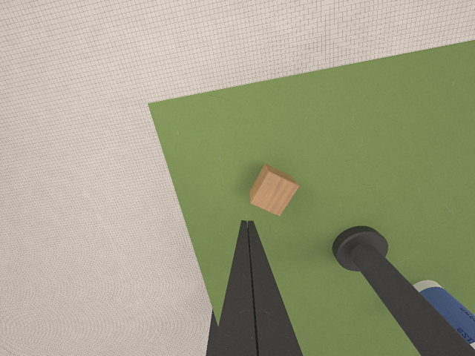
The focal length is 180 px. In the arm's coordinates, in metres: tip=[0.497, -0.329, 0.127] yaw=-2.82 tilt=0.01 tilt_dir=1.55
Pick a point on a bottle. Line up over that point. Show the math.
Bottle: at (449, 308)
Going straight down, the gripper lands at: (244, 179)
Gap right in the picture ≈ 0.367 m
Gap up in the picture ≈ -0.213 m
Picture right, in the arm's axes = (cos(yaw), sin(yaw)) = (cos(-2.82), sin(-2.82)) = (-0.949, -0.316)
Picture up, in the arm's axes = (-sin(yaw), cos(yaw)) = (0.316, -0.949)
Move = gap right × picture right + gap up × picture up = 0.367 × (-0.949, -0.316) + (-0.213) × (0.316, -0.949) = (-0.416, 0.086) m
Goal = tip + move = (0.497, -0.329) + (-0.416, 0.086) = (0.081, -0.243) m
Distance to move = √((-0.416)² + 0.086²) = 0.425 m
Lined up already (within 0.02 m)? 0.425 ≥ 0.02, so no
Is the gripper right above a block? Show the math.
Block: at (272, 190)
Going straight down, the gripper lands at: (244, 179)
Gap right in the picture ≈ 0.039 m
Gap up in the picture ≈ 0.002 m
Picture right, in the arm's axes = (cos(yaw), sin(yaw)) = (cos(-2.82), sin(-2.82)) = (-0.949, -0.316)
Picture up, in the arm's axes = (-sin(yaw), cos(yaw)) = (0.316, -0.949)
Move = gap right × picture right + gap up × picture up = 0.039 × (-0.949, -0.316) + 0.002 × (0.316, -0.949) = (-0.036, -0.014) m
Goal = tip + move = (0.497, -0.329) + (-0.036, -0.014) = (0.461, -0.343) m
Distance to move = √((-0.036)² + (-0.014)²) = 0.039 m
Lined up (within 0.02 m)? 0.039 ≥ 0.02, so no
